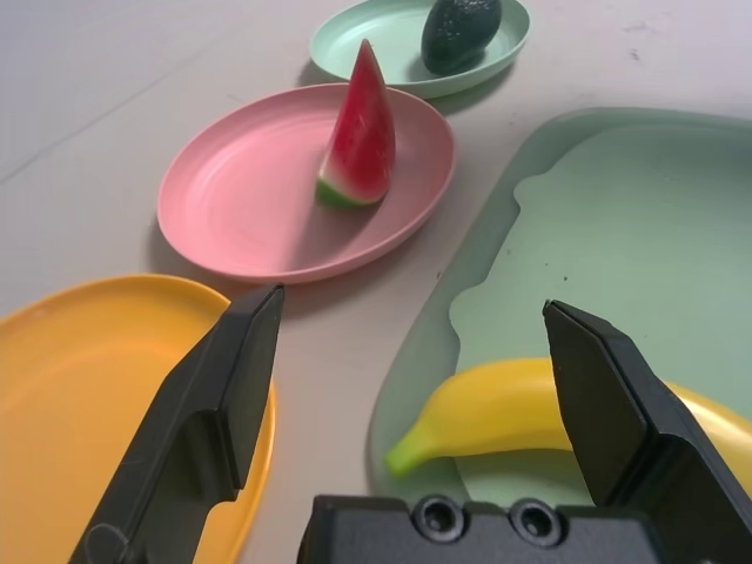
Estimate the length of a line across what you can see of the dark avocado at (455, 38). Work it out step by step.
True size ~ 6.0 cm
Endpoints: (422, 38), (492, 38)
Size in the image = 492 - 422 = 70 px
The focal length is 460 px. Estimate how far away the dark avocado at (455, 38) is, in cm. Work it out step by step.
Distance = focal length * true size / size in the image = 460 * 6.0 / 70 = 39.4 cm
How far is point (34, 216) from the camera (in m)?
0.365
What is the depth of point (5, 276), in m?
0.326
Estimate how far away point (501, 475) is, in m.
0.180
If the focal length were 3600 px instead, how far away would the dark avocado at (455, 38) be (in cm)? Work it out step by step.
Distance = focal length * true size / size in the image = 3600 * 6.0 / 70 = 308.6 cm
